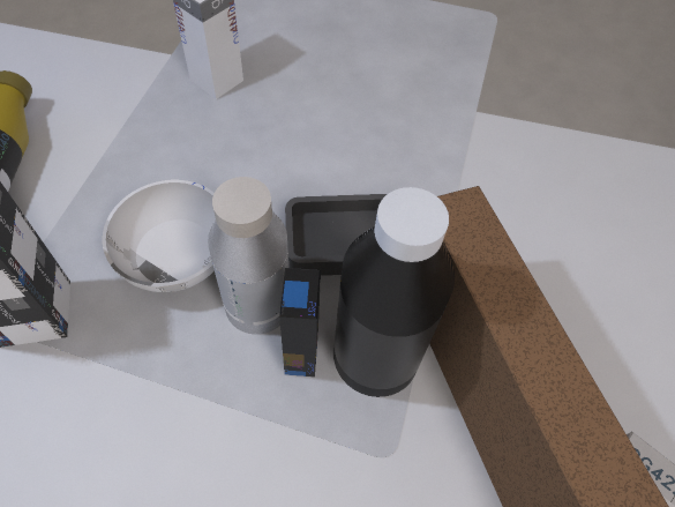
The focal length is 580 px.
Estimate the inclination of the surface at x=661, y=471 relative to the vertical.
90 deg

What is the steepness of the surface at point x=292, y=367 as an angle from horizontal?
90 deg

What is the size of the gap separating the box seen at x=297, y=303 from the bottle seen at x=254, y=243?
8 mm

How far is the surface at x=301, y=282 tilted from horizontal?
0 deg

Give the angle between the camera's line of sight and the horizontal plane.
59 deg

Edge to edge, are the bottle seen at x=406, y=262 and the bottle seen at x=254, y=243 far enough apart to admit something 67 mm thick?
no

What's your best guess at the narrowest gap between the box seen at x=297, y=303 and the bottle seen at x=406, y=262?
11 mm

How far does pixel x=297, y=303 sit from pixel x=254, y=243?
38 mm

